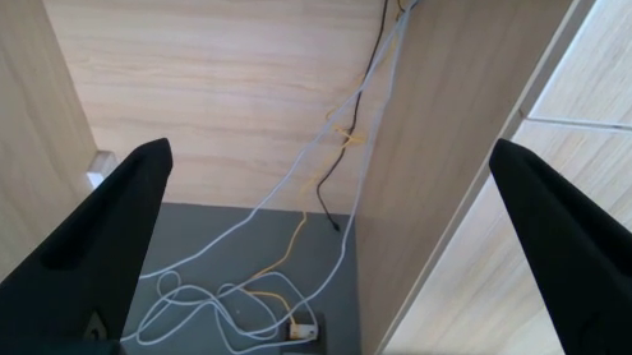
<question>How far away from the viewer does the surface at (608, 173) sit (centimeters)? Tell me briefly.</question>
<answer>The surface at (608, 173) lies at roughly 45.5 centimeters from the camera.</answer>
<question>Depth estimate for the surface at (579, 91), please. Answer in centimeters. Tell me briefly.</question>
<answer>In camera coordinates, the surface at (579, 91) has a depth of 38.0 centimeters.</answer>
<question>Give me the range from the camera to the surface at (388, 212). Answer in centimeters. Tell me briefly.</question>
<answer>The range from the camera to the surface at (388, 212) is 88.1 centimeters.</answer>
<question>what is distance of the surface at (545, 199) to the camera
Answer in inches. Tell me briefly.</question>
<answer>The surface at (545, 199) has a depth from the camera of 4.2 inches.</answer>
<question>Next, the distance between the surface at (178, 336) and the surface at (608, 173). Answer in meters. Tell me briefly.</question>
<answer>Straight-line distance, the surface at (178, 336) to the surface at (608, 173): 0.945 meters.</answer>
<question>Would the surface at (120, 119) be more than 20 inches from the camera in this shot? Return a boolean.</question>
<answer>true</answer>
